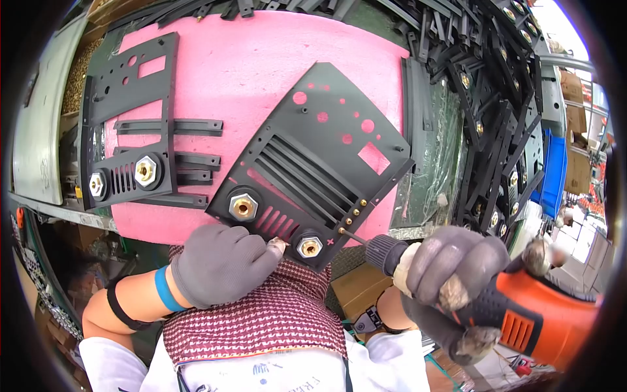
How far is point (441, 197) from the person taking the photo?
28.0 cm

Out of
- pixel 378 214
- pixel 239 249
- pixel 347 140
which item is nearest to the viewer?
pixel 239 249

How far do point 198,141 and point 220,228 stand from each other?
0.308ft

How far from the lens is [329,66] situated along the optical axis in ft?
0.535

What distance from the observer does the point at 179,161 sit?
18.0cm

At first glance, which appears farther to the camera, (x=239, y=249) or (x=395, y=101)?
(x=395, y=101)

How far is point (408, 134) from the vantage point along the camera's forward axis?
233 millimetres

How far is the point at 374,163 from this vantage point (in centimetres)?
23.4

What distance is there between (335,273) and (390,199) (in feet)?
0.824

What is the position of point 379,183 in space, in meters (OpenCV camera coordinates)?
(0.078, -0.014, 0.228)

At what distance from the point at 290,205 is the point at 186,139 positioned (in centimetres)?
13.6

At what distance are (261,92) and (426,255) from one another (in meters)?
0.202

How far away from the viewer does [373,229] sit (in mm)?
262

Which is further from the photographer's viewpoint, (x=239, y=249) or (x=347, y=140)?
(x=347, y=140)

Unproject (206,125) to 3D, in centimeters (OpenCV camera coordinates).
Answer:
(-10.6, -6.9, 17.0)

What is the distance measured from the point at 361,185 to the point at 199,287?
20.2 cm

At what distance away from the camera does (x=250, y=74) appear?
0.562 feet

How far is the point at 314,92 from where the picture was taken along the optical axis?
17.2 cm

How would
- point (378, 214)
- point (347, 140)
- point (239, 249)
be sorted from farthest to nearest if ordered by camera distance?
1. point (378, 214)
2. point (347, 140)
3. point (239, 249)

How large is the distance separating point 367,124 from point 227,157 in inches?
5.86

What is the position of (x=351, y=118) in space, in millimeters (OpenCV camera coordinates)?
(38, -77, 189)

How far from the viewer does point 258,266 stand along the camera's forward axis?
16.2cm
